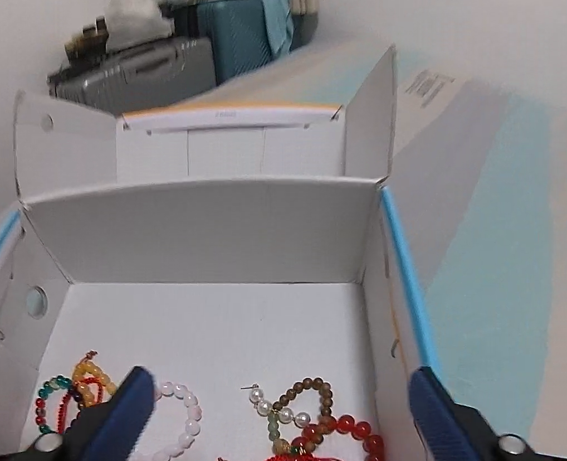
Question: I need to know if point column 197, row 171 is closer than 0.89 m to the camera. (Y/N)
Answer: Y

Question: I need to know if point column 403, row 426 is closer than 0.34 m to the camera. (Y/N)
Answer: Y

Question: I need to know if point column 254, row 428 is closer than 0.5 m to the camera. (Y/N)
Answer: Y

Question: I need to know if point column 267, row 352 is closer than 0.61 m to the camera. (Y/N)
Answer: Y

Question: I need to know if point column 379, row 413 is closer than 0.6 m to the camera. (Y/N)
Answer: Y

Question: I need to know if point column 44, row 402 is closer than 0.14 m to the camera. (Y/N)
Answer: N

